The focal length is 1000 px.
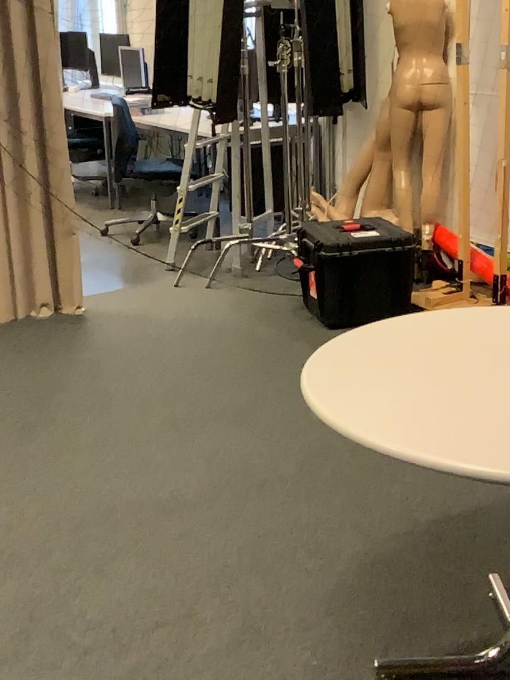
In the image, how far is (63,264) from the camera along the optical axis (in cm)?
491

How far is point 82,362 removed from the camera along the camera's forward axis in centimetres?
432

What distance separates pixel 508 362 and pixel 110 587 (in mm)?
1237

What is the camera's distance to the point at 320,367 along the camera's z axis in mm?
2206

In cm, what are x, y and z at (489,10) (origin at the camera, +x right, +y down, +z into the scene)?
(109, -153, 456)

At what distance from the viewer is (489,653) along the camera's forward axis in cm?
235

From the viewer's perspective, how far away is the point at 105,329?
4.74 metres

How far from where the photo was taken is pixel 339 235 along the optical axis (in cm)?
469

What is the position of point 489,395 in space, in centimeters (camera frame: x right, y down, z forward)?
(47, 11, 201)

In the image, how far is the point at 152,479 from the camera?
10.8 ft

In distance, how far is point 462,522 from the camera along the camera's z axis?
117 inches

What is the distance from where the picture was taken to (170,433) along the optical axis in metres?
3.63

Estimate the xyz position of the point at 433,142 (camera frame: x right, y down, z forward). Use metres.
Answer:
(0.88, -0.97, 4.86)
